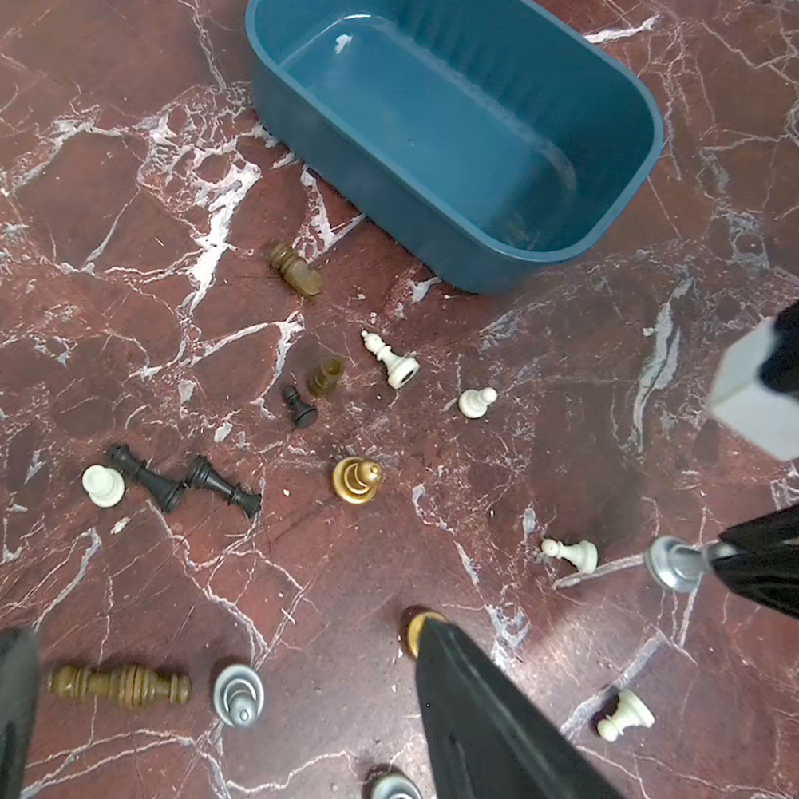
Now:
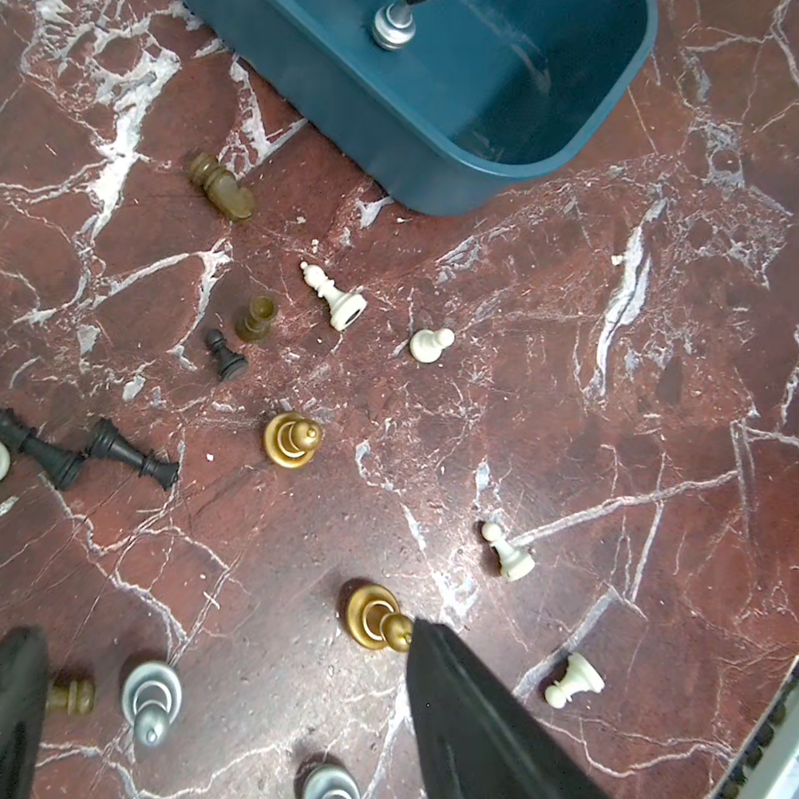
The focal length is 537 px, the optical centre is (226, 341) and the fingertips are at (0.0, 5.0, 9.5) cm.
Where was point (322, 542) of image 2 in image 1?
[384, 571]
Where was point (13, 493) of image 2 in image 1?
[126, 515]
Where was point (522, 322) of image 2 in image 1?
[560, 384]
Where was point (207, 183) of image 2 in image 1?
[283, 267]
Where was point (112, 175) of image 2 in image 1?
[207, 260]
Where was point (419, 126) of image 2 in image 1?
[456, 220]
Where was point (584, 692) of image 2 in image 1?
[635, 727]
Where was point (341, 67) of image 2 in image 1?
[389, 173]
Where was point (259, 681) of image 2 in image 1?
[330, 691]
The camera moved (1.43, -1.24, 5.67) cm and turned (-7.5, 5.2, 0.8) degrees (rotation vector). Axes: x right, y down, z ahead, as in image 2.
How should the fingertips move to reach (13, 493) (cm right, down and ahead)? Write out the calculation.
Same point in image 1: (126, 515)
Lens distortion: small
With the camera's turn undone = (126, 515) rotated by (7.5, -5.2, -0.8) degrees = (81, 444)
Shift in x = 81 - 13 = 68 px
Pixels from centre = 81 - 226 = -145 px
Depth = (focal length * move right - pixels from centre * move ahead) / shift = (537 * 1.43 - (-145) * 5.67) / 68 = (767.91 - (-822.15)) / 68 = 1590.06 / 68 = 23.4 cm
Right of the camera ~ -9.3 cm
Down from the camera ~ 6.2 cm
Offset = (right, down, depth) - fingertips = (-9.3, 6.2, 23.4) - (0.0, 5.0, 9.5) = (-9.3, 1.2, 13.9) cm
Is that point where the fingertips would close? no
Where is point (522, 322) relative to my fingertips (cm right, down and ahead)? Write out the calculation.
Same point in image 1: (560, 384)
Lens distortion: small
With the camera's turn undone = (560, 384) rotated by (7.5, -5.2, -0.8) degrees = (496, 309)
Shift in x = 496 - 522 = -26 px
Pixels from centre = 496 - 226 = 270 px
Depth = (focal length * move right - pixels from centre * move ahead) / shift = (537 * 1.43 - 270 * 5.67) / (-26) = (767.91 - 1530.9) / (-26) = -762.99 / (-26) = 29.3 cm
Right of the camera = (x - centre x) * depth / focal length = (522 - 226) * 29.3 / 537 = 16.2 cm
Down from the camera = (y - centre y) * depth / focal length = (322 - 341) * 29.3 / 537 = -1.0 cm
Offset = (right, down, depth) - fingertips = (16.2, -1.0, 29.3) - (0.0, 5.0, 9.5) = (16.2, -6.0, 19.8) cm
Is that point where the fingertips would close? no
